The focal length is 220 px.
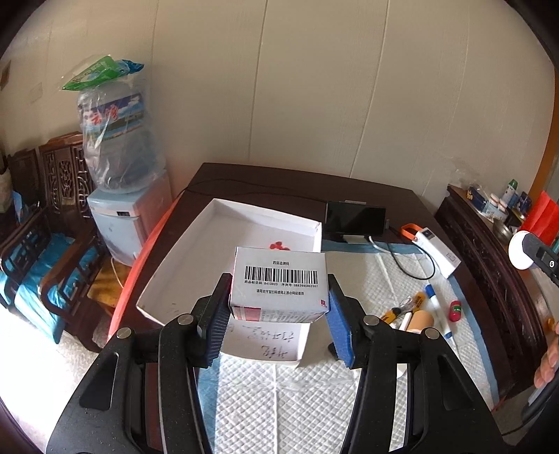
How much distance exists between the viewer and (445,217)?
2.633ft

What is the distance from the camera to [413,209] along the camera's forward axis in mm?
662

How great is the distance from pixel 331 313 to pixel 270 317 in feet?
0.106

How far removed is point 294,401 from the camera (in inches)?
8.63

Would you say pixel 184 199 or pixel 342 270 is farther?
pixel 184 199

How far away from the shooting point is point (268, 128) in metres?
0.673

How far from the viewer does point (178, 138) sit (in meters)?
0.681

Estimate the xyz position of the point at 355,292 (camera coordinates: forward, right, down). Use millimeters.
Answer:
(371, 148, 119)

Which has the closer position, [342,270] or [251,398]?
[251,398]

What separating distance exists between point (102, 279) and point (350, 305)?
3.313 feet

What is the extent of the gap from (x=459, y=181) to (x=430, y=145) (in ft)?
0.963

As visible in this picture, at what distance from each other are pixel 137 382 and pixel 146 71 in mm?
864

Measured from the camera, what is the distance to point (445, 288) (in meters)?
0.388

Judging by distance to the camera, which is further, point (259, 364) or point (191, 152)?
point (191, 152)

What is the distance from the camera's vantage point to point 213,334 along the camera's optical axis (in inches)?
2.95

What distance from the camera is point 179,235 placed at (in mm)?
435

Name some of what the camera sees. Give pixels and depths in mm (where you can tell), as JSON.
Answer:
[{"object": "dark wooden table", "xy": [265, 182], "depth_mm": 653}, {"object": "stand", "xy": [354, 239], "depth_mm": 473}, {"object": "shallow white cardboard tray", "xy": [196, 251], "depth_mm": 403}, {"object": "white power bank", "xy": [436, 250], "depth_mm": 432}, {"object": "white medicine box", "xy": [279, 283], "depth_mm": 104}, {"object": "water dispenser", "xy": [122, 174]}]

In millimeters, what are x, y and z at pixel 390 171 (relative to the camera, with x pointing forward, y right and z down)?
(757, 456, -228)
